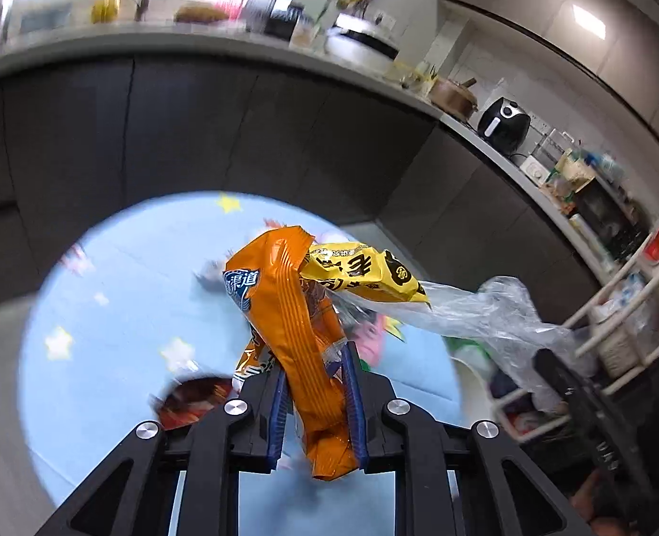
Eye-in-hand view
Of the orange wrapper near (292, 325) and the spot at pixel (170, 274), nearest the camera position is the orange wrapper near (292, 325).
The camera is separated from the spot at pixel (161, 292) by 30 cm.
Measured in 3D, the distance from the orange wrapper near (292, 325) to the spot at pixel (474, 331) is 13 cm.
Looking through the camera, the spot at pixel (553, 374) is about 15 cm away.
